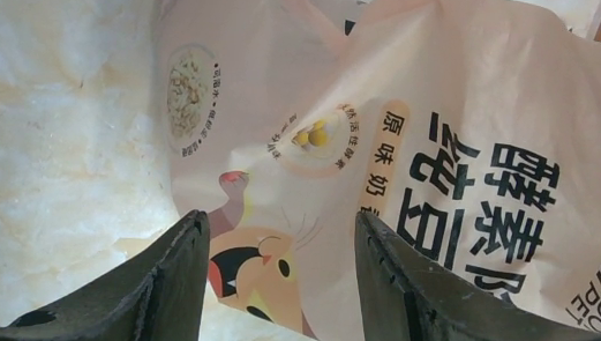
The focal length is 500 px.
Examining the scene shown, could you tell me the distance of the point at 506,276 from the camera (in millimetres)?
171

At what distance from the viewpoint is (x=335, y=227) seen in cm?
19.2

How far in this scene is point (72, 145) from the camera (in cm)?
26.2

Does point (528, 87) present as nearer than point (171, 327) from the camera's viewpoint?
No

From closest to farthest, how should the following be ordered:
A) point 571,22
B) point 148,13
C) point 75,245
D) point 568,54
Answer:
1. point 568,54
2. point 148,13
3. point 75,245
4. point 571,22

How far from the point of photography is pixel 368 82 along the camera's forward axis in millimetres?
176

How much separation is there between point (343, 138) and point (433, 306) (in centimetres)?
11.3

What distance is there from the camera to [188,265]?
114 millimetres

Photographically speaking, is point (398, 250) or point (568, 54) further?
point (568, 54)

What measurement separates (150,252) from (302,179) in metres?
0.097

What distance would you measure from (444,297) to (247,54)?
0.501ft

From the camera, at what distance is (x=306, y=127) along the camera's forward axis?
19.0 cm

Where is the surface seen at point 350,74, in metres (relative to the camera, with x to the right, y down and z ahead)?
(0.017, -0.034, 0.176)

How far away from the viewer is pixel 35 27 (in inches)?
9.25

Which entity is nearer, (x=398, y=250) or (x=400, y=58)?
(x=398, y=250)

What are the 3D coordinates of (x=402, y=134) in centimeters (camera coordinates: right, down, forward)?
(3.6, -1.3, 17.9)

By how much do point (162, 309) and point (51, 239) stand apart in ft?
0.716

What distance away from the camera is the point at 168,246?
0.112m

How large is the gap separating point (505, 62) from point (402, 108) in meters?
0.038

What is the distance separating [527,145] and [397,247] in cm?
6.8

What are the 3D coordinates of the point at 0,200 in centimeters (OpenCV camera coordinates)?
(-15.7, 1.6, 25.4)

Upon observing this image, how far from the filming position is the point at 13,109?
24.2 cm

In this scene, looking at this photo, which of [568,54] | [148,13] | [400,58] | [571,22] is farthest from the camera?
[571,22]
